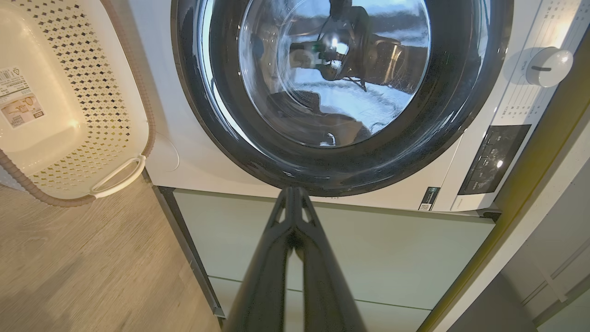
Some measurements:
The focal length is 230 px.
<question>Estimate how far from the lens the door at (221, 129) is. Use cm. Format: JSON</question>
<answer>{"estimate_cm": 41.1}</answer>
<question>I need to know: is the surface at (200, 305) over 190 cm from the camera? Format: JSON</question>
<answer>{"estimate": false}</answer>
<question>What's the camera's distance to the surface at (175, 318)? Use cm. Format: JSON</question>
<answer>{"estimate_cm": 76.0}</answer>
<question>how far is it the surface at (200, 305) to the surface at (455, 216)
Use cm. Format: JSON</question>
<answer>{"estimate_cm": 97.6}</answer>
